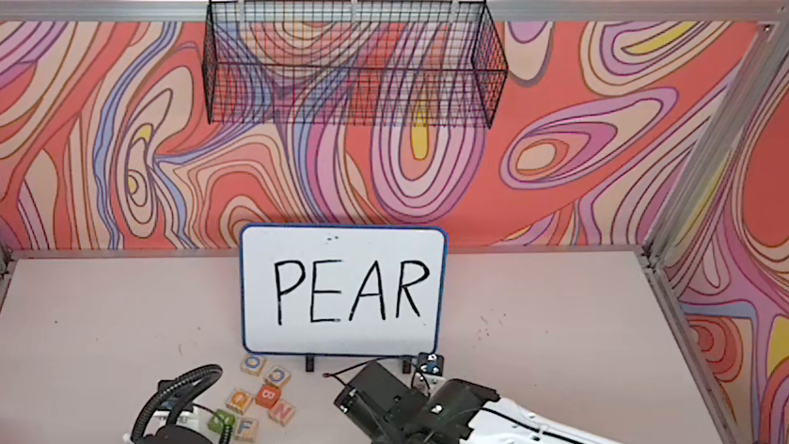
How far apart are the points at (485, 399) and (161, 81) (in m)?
0.687
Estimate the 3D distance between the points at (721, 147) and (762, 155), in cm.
7.6
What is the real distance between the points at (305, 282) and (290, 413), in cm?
19.3
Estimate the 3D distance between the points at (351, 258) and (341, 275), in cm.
2.8
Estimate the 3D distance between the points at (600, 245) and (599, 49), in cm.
40.1
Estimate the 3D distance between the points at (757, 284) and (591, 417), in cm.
30.2
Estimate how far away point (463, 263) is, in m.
1.204
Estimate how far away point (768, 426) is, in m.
0.975
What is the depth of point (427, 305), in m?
1.023
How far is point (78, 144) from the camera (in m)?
1.092
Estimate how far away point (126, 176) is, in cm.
114.2
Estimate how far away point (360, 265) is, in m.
1.006
